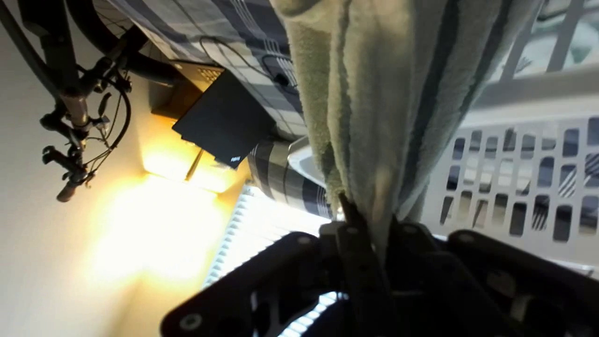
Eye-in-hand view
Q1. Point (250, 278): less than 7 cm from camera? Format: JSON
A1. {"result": false}

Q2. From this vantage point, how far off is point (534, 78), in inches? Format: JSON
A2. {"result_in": 9.1}

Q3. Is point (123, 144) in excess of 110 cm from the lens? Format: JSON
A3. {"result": true}

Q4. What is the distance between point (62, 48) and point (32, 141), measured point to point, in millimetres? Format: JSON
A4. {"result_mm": 454}

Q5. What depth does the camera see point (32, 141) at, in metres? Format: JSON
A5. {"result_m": 1.338}

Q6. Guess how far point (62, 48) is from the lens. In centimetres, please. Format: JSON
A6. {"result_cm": 111.0}

